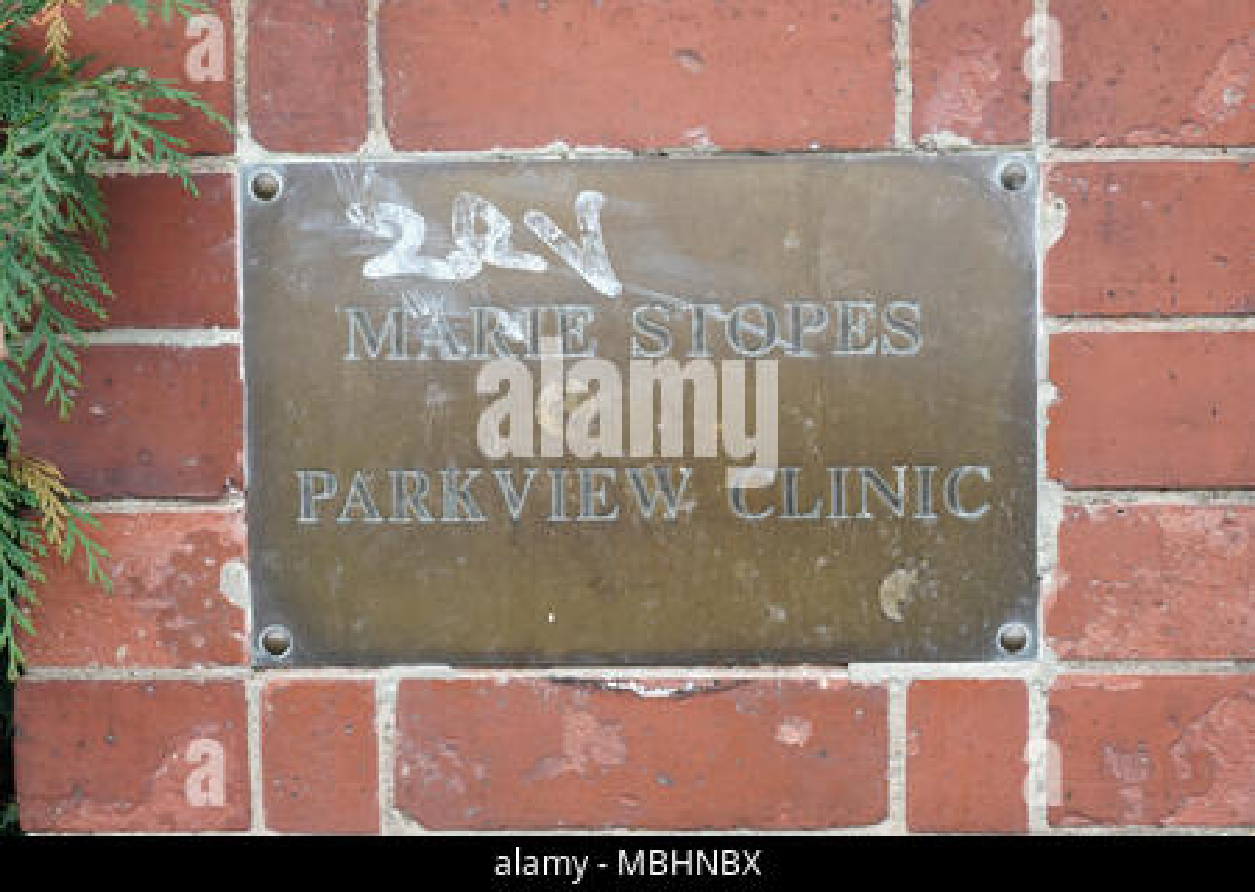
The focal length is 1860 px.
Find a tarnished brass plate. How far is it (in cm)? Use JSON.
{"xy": [598, 491], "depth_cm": 81.9}
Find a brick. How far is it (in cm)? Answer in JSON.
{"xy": [637, 754], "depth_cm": 81.9}
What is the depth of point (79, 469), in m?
0.818
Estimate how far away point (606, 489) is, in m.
0.819
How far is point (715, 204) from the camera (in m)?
0.810
